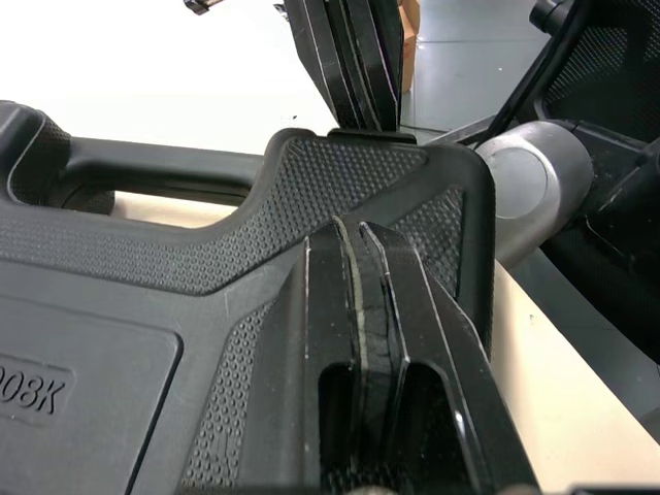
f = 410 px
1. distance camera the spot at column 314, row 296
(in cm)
6.4 cm
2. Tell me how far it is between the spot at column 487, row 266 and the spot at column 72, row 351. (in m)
0.108 m
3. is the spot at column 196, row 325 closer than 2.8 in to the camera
no
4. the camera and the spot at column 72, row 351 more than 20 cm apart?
no
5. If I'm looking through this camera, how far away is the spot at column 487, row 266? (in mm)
108 mm
